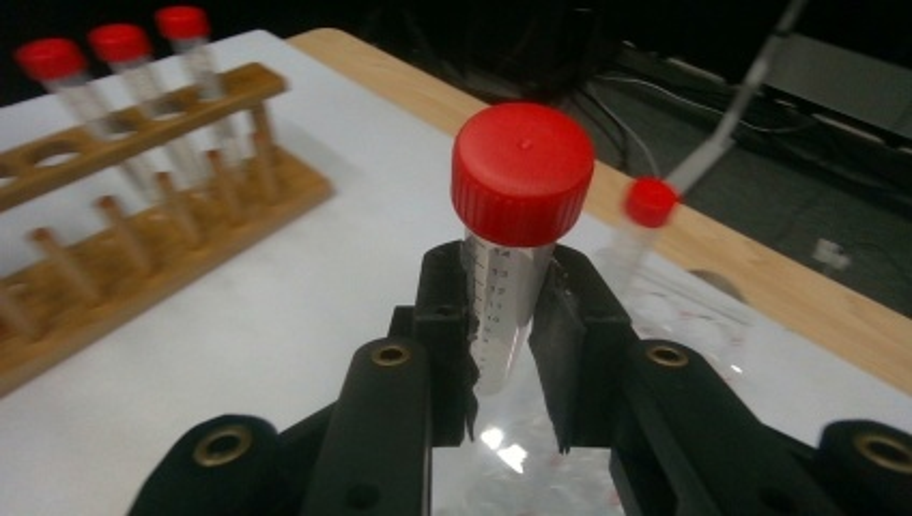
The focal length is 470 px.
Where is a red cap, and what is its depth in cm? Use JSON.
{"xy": [523, 155], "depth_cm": 5.6}
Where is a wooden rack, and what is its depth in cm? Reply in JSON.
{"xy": [100, 278], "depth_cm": 27.8}
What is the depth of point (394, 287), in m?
0.309
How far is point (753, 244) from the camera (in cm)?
38.9
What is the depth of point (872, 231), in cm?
133.2
